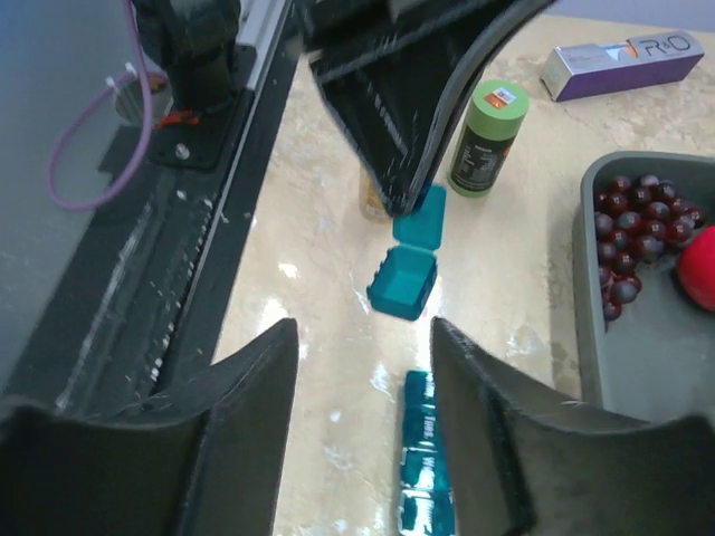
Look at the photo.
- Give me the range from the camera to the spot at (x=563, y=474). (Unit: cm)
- 5.3 cm.
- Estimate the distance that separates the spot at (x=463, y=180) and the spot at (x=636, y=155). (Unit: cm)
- 16.1 cm.
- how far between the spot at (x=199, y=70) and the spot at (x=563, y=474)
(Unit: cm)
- 48.4 cm.
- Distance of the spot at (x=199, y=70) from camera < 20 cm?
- Nope.
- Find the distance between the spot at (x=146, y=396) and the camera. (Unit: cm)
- 34.5 cm.
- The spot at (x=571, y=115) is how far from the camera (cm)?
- 52.1 cm.
